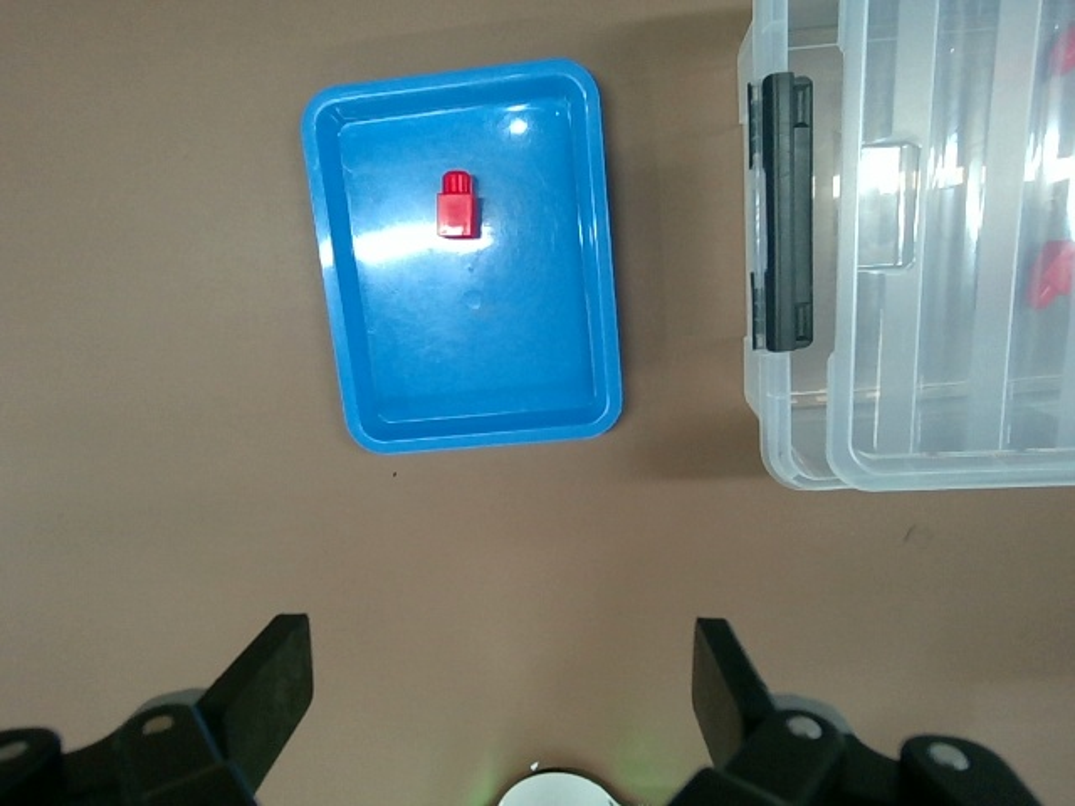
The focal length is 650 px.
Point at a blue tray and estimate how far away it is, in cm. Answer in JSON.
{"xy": [476, 343], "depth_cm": 62.9}
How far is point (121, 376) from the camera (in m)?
0.654
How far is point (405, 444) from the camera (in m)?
0.627
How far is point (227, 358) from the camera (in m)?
0.645
